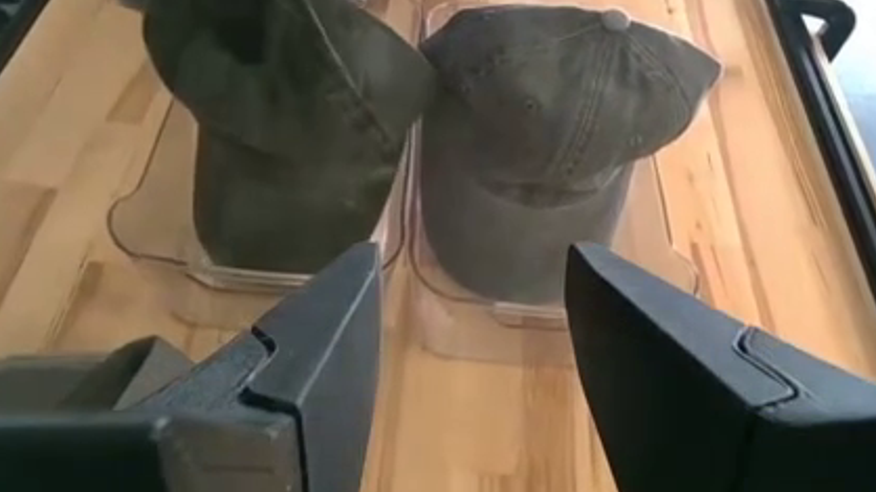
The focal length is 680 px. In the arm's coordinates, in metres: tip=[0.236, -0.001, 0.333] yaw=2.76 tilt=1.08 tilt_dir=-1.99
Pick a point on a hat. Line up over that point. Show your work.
Hat: at (573, 86)
Spot straight below the gripper: below the picture
Error right in the picture ≈ 0.091 m
Error up in the picture ≈ 0.234 m
Picture right, in the arm's axes = (cos(yaw), sin(yaw)) = (cos(2.76), sin(2.76)) = (-0.928, 0.372)
Picture up, in the arm's axes = (-sin(yaw), cos(yaw)) = (-0.372, -0.928)
Move = error right · picture right + error up · picture up = 0.091 · (-0.928, 0.372) + 0.234 · (-0.372, -0.928) = (-0.171, -0.183) m
Goal = tip + move = (0.236, -0.001) + (-0.171, -0.183) = (0.065, -0.184) m
Length of the move = √((-0.171)² + (-0.183)²) = 0.250 m
Lined up before moving (within 0.02 m)? 0.250 ≥ 0.02, so no
